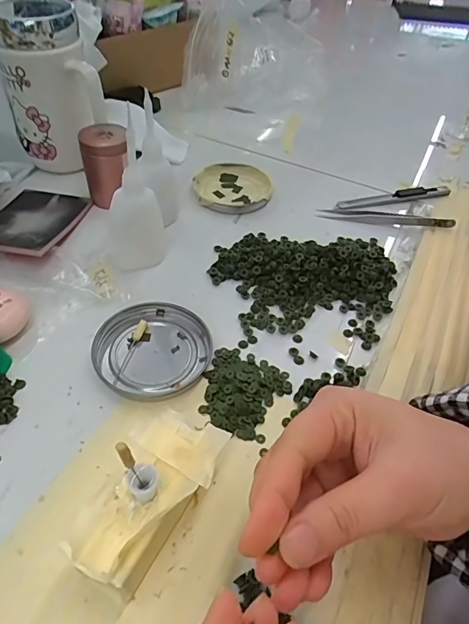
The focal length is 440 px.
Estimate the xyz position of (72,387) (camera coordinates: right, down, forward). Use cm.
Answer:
(-10.5, 4.9, 28.4)

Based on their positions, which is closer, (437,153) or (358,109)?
(437,153)

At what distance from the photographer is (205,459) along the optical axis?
0.727 feet

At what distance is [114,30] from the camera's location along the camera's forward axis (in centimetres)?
52.4

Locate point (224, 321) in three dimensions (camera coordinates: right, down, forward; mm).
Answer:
(-8, 7, 329)

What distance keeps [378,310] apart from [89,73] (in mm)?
321

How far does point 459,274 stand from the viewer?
380 millimetres

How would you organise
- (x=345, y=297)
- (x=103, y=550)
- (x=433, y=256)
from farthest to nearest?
(x=433, y=256), (x=345, y=297), (x=103, y=550)

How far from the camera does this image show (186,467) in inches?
8.67

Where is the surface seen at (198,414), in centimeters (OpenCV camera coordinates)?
(-2.3, 6.5, 27.7)

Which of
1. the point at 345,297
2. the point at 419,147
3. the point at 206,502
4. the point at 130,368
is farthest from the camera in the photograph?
the point at 419,147

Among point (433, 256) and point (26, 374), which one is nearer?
point (26, 374)

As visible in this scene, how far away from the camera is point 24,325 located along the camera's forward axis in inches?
12.04

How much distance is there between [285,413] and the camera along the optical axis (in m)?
0.28

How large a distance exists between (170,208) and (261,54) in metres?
0.34

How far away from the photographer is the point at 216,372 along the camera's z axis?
296mm

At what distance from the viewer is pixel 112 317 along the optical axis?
312mm

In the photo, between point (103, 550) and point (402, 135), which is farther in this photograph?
point (402, 135)

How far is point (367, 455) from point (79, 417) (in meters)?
0.17

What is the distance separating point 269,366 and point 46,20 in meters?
0.35

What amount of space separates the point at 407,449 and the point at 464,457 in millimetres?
30

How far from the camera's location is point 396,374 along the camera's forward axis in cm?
30.1

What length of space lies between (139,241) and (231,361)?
0.411 ft
